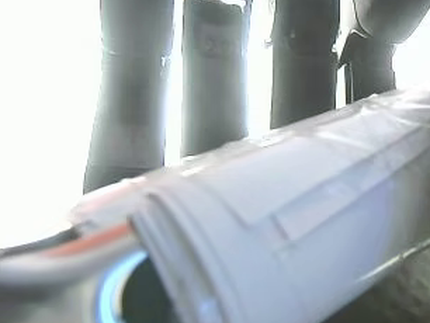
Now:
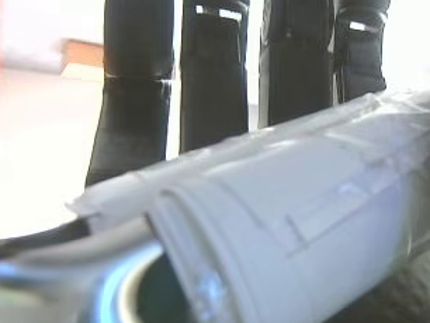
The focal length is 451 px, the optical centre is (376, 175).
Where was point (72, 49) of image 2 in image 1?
out of view
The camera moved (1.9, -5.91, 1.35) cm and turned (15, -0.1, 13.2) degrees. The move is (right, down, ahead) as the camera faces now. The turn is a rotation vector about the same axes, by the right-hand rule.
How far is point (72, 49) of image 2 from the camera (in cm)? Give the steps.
Match in image 1: out of view, so can't triangulate
Depth ~ 25.2 cm
